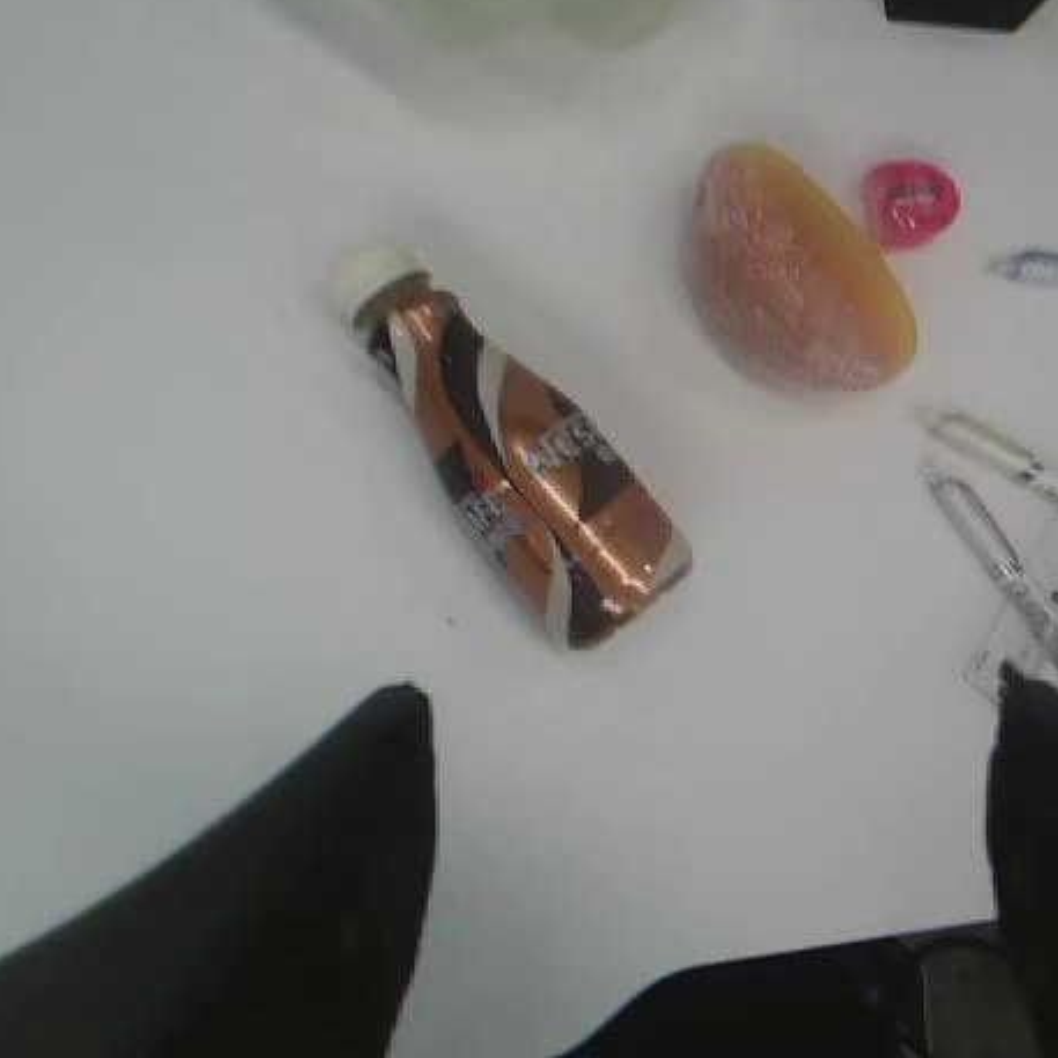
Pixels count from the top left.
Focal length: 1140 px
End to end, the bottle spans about 15.9 cm.
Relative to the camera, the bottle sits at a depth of 38.0 cm.
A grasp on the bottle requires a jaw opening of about 5.2 cm.
